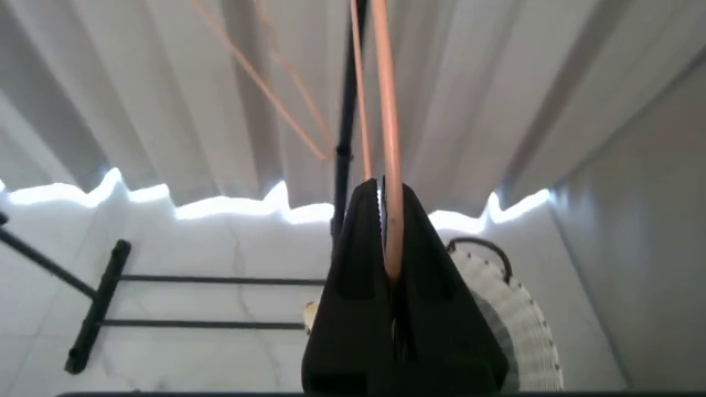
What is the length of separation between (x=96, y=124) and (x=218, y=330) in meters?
0.724

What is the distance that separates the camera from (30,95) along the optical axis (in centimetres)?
97.6

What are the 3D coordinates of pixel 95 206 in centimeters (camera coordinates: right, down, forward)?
(-90.4, 3.5, 125.4)

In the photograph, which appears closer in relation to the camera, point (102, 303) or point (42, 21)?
point (42, 21)

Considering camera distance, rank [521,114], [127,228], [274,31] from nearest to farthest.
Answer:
[274,31] → [521,114] → [127,228]

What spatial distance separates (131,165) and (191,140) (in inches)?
11.53

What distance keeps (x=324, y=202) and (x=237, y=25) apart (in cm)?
65.9

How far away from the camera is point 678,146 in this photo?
3.240 ft

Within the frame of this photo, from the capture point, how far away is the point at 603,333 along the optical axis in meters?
1.197

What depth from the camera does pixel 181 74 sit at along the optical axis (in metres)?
0.907

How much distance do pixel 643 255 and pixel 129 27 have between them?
1.531 m

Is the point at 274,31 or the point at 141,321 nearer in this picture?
the point at 274,31

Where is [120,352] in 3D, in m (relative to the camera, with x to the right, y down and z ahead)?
(-0.659, 0.446, 1.012)

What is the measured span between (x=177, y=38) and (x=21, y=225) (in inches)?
35.07

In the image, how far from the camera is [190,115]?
1.021 metres

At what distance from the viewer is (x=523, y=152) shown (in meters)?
1.163

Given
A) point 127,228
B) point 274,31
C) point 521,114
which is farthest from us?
point 127,228

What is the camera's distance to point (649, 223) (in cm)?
106.7

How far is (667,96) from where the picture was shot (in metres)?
1.000

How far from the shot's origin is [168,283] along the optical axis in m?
1.148

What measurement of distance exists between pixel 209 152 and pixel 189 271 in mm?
399

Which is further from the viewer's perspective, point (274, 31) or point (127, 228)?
point (127, 228)

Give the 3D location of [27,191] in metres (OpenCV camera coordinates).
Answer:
(-1.130, -0.018, 1.233)
